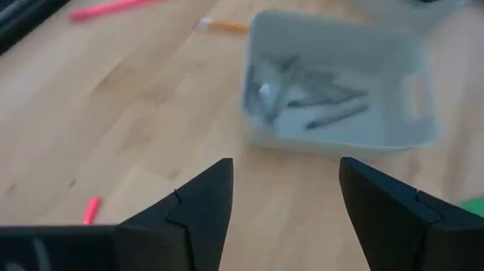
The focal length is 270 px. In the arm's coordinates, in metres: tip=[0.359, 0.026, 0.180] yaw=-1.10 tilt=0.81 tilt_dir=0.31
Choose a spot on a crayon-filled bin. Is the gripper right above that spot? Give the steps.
Crayon-filled bin: at (336, 89)
Spot straight below the gripper: (243, 220)
Error right in the picture ≈ 0.116 m
Error up in the picture ≈ 0.163 m
Picture right, in the arm's axes = (cos(yaw), sin(yaw)) = (cos(-1.10), sin(-1.10)) = (0.454, -0.891)
Picture up, in the arm's axes = (-sin(yaw), cos(yaw)) = (0.891, 0.454)
Move = error right · picture right + error up · picture up = 0.116 · (0.454, -0.891) + 0.163 · (0.891, 0.454) = (0.198, -0.029) m
Goal = tip + move = (0.359, 0.026) + (0.198, -0.029) = (0.557, -0.003) m
Distance to move = √(0.198² + (-0.029)²) = 0.200 m
Lined up (within 0.02 m)? 0.200 ≥ 0.02, so no
